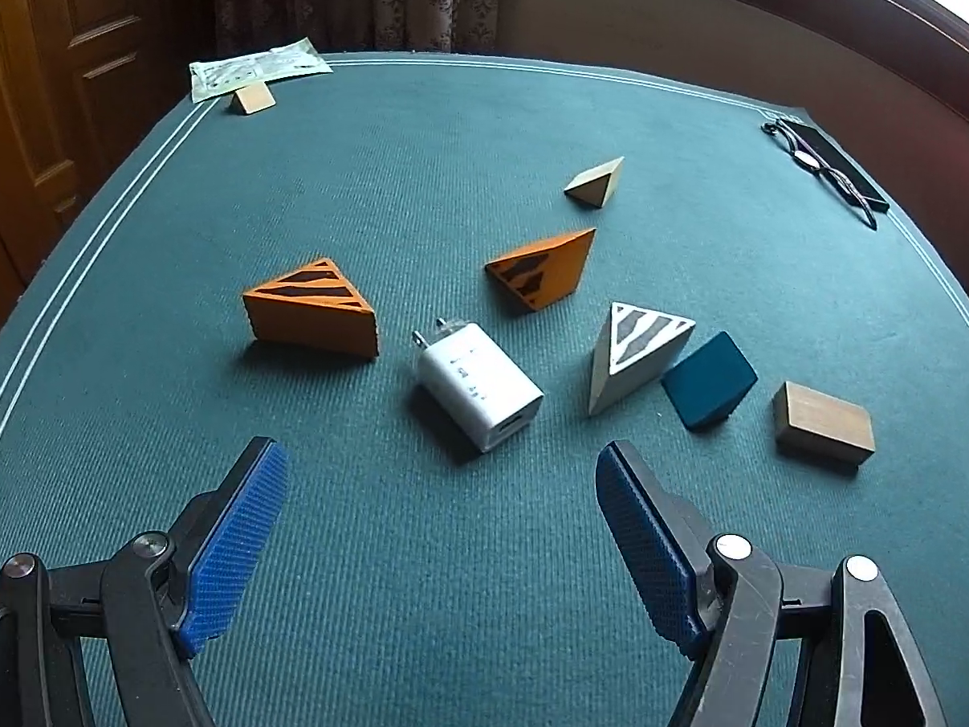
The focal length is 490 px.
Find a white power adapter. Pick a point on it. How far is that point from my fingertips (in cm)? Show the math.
Where the fingertips would meet: at (437, 439), depth ≈ 13.1 cm
White power adapter: at (488, 396), depth ≈ 17.7 cm
Ahead = object depth - fingertip depth = 17.7 - 13.1 = 4.6 cm
Right of the fingertips ≈ 1.9 cm
Down from the fingertips ≈ -0.4 cm
Straight-line distance = √(ahead² + right² + down²) = √(4.6² + 1.9² + (-0.4)²) = 5.0 cm
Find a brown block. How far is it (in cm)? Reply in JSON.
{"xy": [819, 425], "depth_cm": 17.4}
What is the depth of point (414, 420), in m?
0.193
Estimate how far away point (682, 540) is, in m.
0.074
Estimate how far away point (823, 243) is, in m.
0.298
